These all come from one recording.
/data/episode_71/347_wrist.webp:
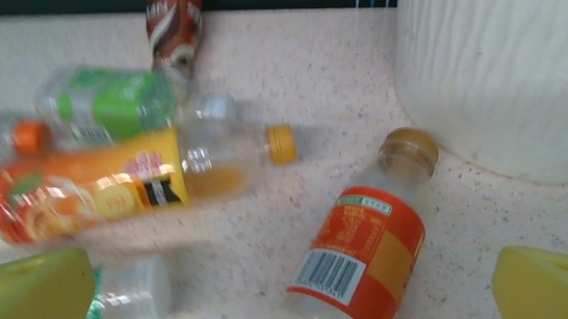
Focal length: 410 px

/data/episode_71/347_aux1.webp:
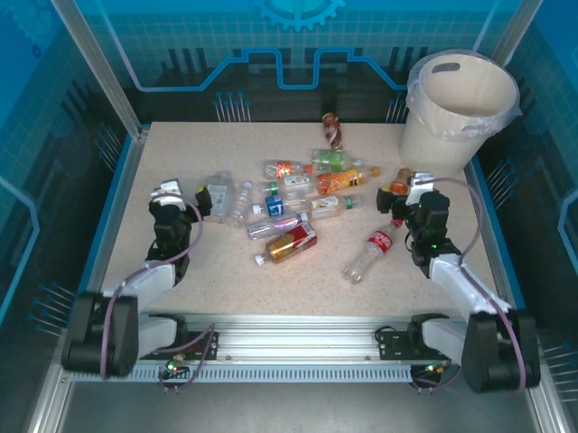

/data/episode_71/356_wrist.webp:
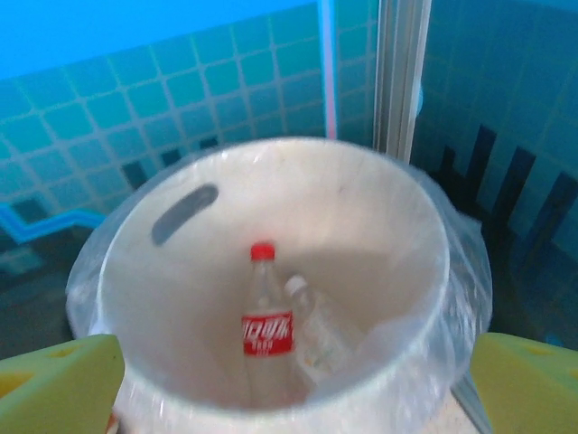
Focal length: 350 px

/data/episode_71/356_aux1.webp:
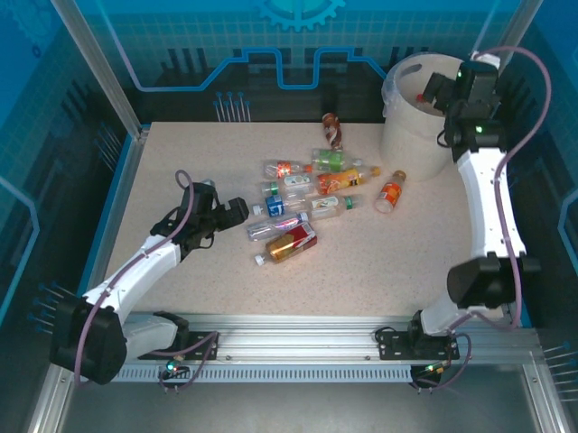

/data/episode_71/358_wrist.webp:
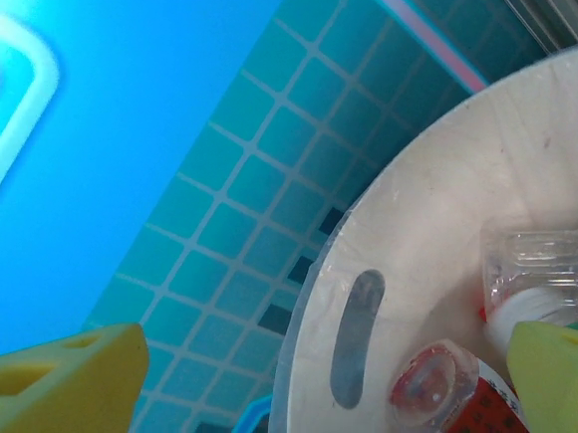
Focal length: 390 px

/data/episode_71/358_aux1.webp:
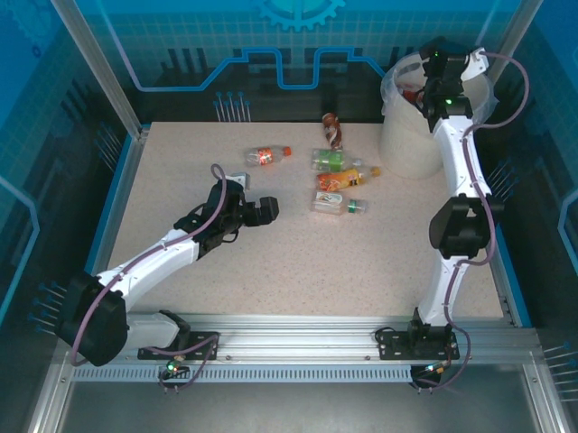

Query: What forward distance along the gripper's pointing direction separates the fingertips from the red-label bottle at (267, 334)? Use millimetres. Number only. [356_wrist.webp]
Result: 229
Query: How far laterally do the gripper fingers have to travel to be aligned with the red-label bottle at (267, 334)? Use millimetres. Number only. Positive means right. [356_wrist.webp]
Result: -29
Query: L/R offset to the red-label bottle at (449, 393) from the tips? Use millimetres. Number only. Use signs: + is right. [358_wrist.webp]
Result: 69
